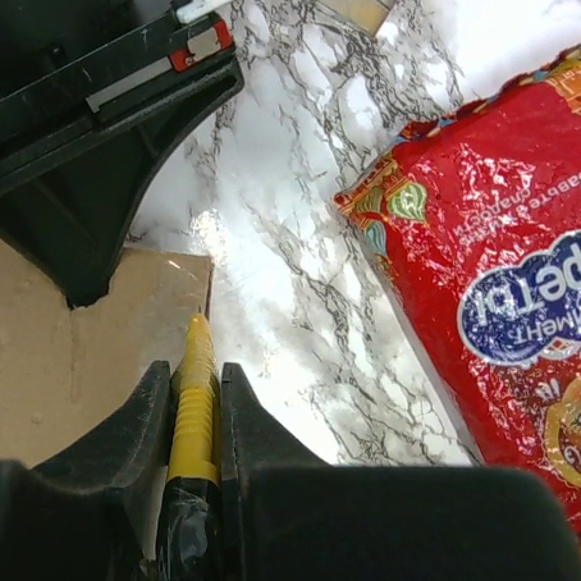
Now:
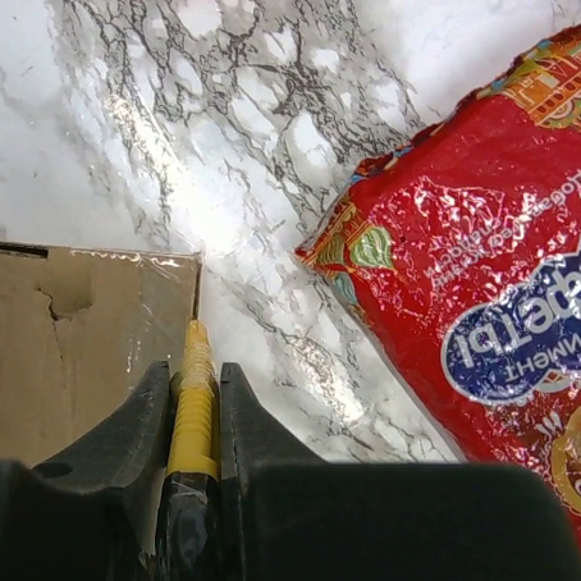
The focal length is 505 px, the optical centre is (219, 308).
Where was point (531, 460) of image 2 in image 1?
[527, 423]
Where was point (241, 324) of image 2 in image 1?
[270, 263]
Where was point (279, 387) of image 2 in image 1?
[297, 328]
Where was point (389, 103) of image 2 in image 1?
[438, 81]
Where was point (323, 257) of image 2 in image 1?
[360, 206]
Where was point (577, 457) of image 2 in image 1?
[570, 424]
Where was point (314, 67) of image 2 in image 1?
[374, 36]
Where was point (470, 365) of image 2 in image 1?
[483, 323]
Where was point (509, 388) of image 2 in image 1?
[516, 351]
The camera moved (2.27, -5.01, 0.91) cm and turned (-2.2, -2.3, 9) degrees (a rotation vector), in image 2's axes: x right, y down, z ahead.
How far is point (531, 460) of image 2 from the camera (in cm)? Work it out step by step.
Same point in image 1: (527, 423)
Lens distortion: small
Corrected for the turn = (527, 423) rotated by (2.2, 2.3, -9) degrees = (567, 354)
Shift in y = 354 - 460 = -106 px
Pixels from centre = 354 - 308 = 46 px
Depth = (focal length * move down - pixels from centre * move ahead) / shift = (505 * (-5.01) - 46 * 0.91) / (-106) = (-2530.05 - 41.86) / (-106) = -2571.91 / (-106) = 24.3 cm
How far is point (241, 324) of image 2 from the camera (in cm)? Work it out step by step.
Same point in image 1: (270, 263)
Lens distortion: small
Corrected for the turn = (270, 263) rotated by (2.2, 2.3, -9) degrees = (281, 234)
Shift in y = 234 - 324 = -90 px
Pixels from centre = 234 - 308 = -74 px
Depth = (focal length * move down - pixels from centre * move ahead) / shift = (505 * (-5.01) - (-74) * 0.91) / (-90) = (-2530.05 - (-67.34)) / (-90) = -2462.71 / (-90) = 27.4 cm
